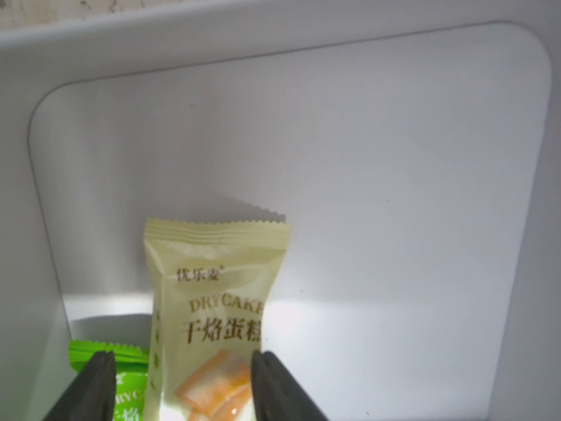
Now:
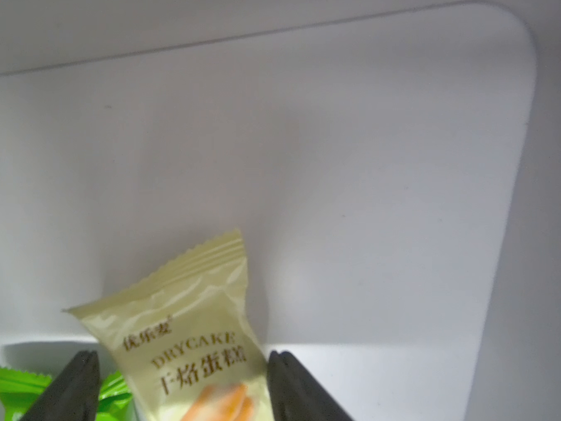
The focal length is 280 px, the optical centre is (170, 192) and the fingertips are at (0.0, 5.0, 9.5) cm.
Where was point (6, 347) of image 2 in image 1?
[78, 321]
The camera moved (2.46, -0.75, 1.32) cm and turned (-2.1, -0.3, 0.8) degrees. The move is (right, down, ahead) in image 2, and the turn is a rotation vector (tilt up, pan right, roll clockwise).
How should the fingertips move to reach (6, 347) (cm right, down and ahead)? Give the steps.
Same point in image 1: (78, 321)
Lens distortion: small
Without the rotation = (78, 321) rotated by (2.1, 0.3, -0.8) degrees = (83, 310)
Shift in x = 83 - 6 = 77 px
Pixels from centre = 83 - 170 = -87 px
Depth = (focal length * move right - pixels from centre * move ahead) / shift = (280 * 2.46 - (-87) * 1.32) / 77 = (688.8 - (-114.84)) / 77 = 803.64 / 77 = 10.4 cm
Right of the camera ~ -6.1 cm
Down from the camera ~ 5.4 cm
From the fingertips = (right, down, depth) - fingertips = (-6.1, 5.4, 10.4) - (0.0, 5.0, 9.5) = (-6.1, 0.4, 0.9) cm
Would the fingertips close on that exact spot? no
